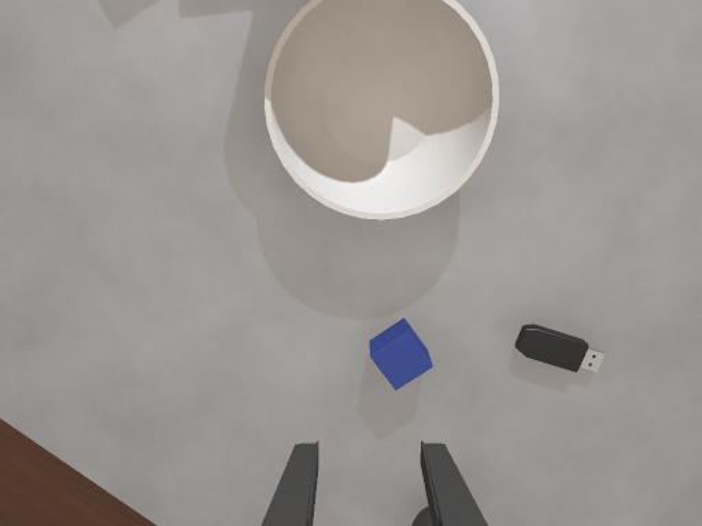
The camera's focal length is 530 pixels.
* **the surface at 468,432 depth:** 32cm
* **real distance the USB stick @ 557,348 to the bowl @ 381,103:** 17cm
* **the bowl @ 381,103 z-depth:** 27cm
* **distance from camera to the USB stick @ 557,348:** 30cm
* **lens-to-cube @ 399,354 distance:** 28cm
* **direct distance the cube @ 399,354–the surface at 468,432:** 8cm
* **the surface at 540,55 depth estimate:** 27cm
